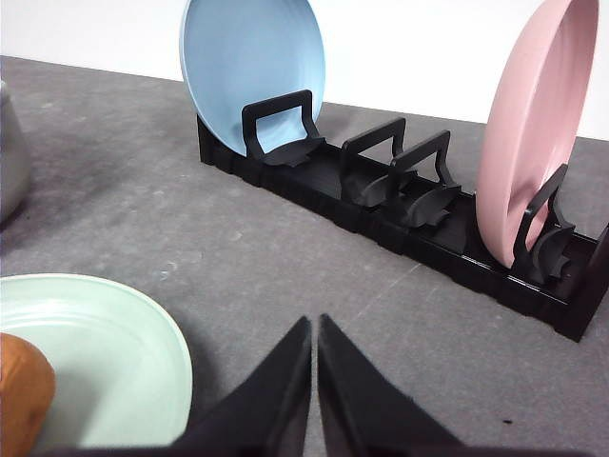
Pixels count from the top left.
Can you see whether the black dish rack at pixel (399,206) or the spot at (143,138) is farther from the camera?
A. the black dish rack at pixel (399,206) B. the spot at (143,138)
=> B. the spot at (143,138)
distance camera the spot at (147,421)
A. 218 millimeters B. 378 millimeters C. 1138 millimeters D. 656 millimeters
=> A. 218 millimeters
Work out how far the spot at (147,421) is from the black dish rack at pixel (399,206).
A. 241 millimeters B. 515 millimeters
=> A. 241 millimeters
What's the straight distance from the spot at (567,228) over to the spot at (585,434)?
A. 124 millimeters B. 188 millimeters
=> B. 188 millimeters
